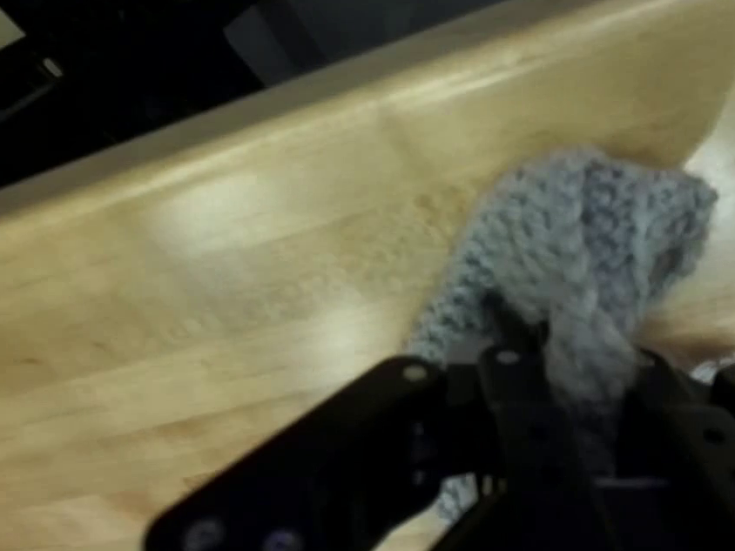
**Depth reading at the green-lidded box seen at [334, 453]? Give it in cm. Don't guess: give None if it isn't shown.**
None

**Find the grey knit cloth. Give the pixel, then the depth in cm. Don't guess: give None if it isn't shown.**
[538, 240], 13.2 cm

